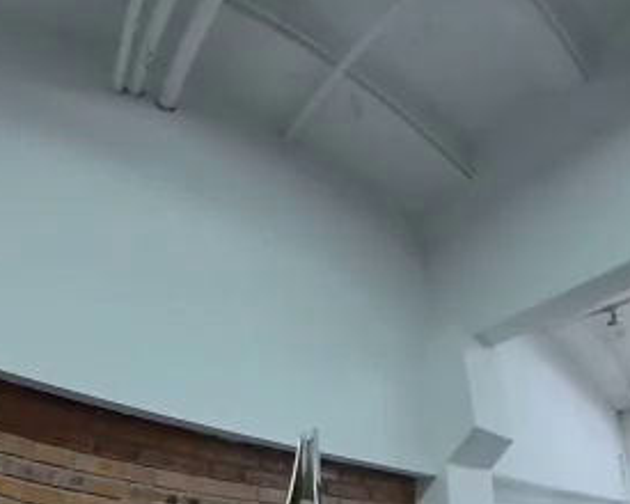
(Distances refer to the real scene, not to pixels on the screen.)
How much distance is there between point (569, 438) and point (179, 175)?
3663 mm

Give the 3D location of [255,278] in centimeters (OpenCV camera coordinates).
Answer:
(-22.7, 9.5, 133.4)

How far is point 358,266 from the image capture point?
70.32 inches

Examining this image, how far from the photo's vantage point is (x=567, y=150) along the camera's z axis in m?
1.756

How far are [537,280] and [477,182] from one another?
84.0cm

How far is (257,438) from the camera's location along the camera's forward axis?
0.960 meters

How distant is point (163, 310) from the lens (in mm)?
1029

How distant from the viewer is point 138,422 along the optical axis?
0.880m

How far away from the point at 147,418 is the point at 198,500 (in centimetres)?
31.5

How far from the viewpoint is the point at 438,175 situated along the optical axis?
7.459 feet

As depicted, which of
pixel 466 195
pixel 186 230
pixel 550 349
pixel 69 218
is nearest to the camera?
pixel 69 218

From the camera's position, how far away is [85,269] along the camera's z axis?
3.143 feet

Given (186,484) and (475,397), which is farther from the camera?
(475,397)

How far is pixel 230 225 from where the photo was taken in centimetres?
142.1

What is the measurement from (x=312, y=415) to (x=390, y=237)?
4.320ft

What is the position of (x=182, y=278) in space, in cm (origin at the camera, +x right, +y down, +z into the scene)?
(-44.8, 7.3, 114.1)

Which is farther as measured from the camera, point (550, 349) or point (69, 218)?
point (550, 349)

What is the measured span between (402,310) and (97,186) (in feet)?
4.917

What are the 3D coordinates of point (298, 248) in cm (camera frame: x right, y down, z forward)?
(-7.0, -1.7, 159.0)

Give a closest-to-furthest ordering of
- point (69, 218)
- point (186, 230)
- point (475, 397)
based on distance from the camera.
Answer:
1. point (69, 218)
2. point (186, 230)
3. point (475, 397)

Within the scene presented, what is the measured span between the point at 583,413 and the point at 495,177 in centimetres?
298.5

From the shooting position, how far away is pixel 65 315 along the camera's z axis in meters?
0.838

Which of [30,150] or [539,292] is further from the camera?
[539,292]
